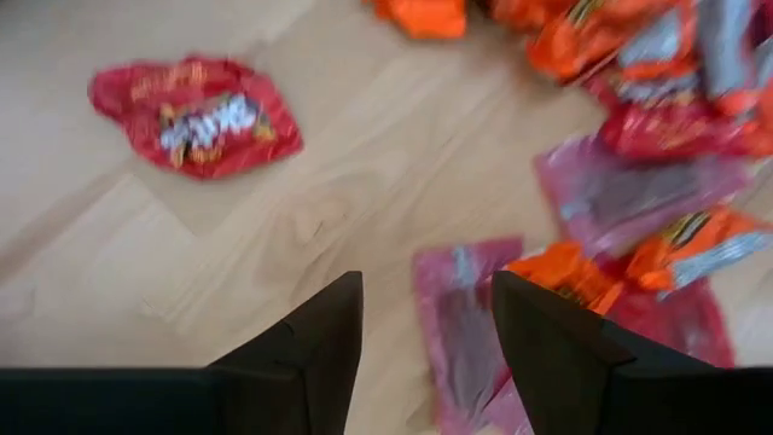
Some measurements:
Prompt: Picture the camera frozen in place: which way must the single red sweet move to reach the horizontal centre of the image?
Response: Right.

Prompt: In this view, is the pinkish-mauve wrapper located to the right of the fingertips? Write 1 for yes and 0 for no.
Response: 1

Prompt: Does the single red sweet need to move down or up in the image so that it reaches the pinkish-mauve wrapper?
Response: Down.

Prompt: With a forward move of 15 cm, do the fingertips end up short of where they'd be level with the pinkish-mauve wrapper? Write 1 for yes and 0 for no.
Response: 0

